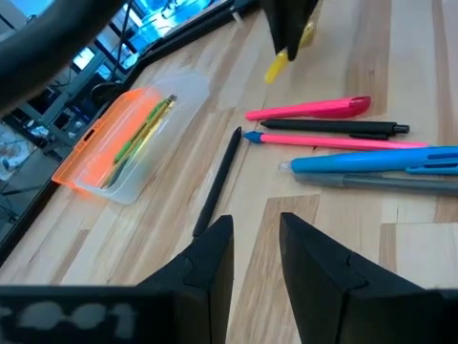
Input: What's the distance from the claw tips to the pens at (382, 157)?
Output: 5.4 inches
